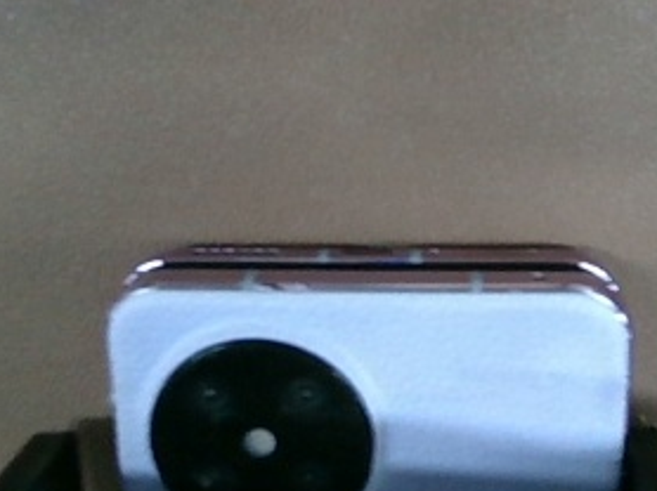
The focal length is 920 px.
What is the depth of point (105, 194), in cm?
13.5
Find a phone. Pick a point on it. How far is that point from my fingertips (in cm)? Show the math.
Where the fingertips would meet: at (347, 447), depth ≈ 16.4 cm
Phone: at (367, 468), depth ≈ 12.6 cm
Forward = object depth − fingertip depth = 12.6 − 16.4 = -3.8 cm
Right of the fingertips ≈ 0.5 cm
Down from the fingertips ≈ -1.1 cm
Total distance = √(forward² + right² + down²) = √((-3.8)² + 0.5² + (-1.1)²) = 4.0 cm
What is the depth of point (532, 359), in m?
0.12
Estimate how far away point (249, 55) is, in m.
0.13
